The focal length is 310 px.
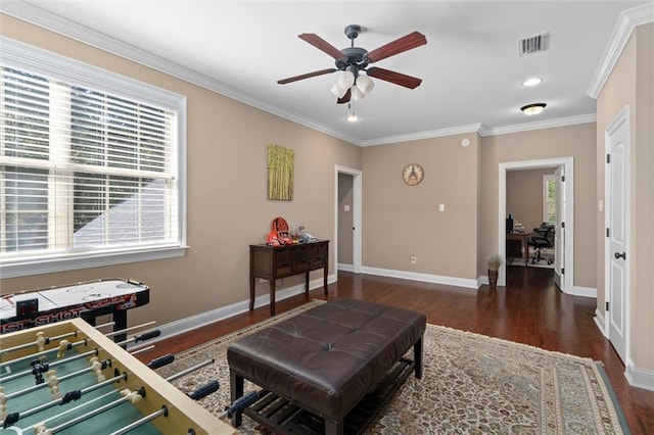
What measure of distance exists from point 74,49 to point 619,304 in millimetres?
4958

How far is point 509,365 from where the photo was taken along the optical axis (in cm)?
248

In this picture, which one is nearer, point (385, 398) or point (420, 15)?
point (385, 398)

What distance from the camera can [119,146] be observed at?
2689mm

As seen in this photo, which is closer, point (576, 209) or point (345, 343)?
point (345, 343)

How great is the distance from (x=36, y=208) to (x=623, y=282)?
4612 millimetres

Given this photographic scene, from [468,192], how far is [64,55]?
516cm

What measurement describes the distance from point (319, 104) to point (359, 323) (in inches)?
116

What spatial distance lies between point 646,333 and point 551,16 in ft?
7.84

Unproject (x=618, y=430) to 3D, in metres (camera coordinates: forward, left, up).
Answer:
(1.75, -1.67, -1.22)

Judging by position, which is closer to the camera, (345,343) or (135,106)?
(345,343)

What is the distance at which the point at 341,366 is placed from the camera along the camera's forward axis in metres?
1.53

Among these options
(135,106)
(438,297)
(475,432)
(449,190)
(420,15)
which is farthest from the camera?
(449,190)

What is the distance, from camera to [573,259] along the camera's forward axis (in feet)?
15.2

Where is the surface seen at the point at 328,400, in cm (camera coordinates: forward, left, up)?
(138, -1, -83)

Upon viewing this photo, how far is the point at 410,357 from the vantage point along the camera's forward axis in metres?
2.60

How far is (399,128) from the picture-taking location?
17.0 feet

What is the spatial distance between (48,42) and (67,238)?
4.80 ft

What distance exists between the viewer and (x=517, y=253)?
7695mm

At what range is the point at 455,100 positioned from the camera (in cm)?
390

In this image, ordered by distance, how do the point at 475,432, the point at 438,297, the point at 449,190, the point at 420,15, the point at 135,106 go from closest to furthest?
the point at 475,432 → the point at 420,15 → the point at 135,106 → the point at 438,297 → the point at 449,190

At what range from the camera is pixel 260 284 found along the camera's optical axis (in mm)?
3957

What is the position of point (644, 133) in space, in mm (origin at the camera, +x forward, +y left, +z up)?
(2234, -2308, 613)
